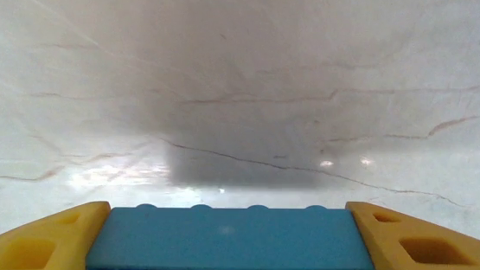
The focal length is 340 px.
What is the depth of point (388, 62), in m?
0.10
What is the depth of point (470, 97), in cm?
10.5
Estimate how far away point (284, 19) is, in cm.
10.3
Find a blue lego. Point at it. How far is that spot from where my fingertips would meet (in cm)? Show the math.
Where the fingertips would meet: pixel (227, 223), depth ~ 9.3 cm
Blue lego: pixel (201, 253), depth ~ 6.9 cm
Forward = object depth - fingertip depth = 6.9 - 9.3 = -2.4 cm
Right of the fingertips ~ -0.6 cm
Down from the fingertips ~ -0.3 cm
Straight-line distance = sqrt(forward**2 + right**2 + down**2) = sqrt((-2.4)**2 + (-0.6)**2 + (-0.3)**2) = 2.5 cm
